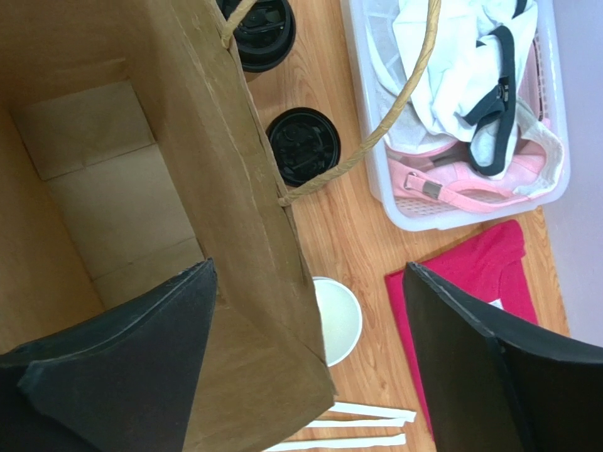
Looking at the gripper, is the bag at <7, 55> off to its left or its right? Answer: left
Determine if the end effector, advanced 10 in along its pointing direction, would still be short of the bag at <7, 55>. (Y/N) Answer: N
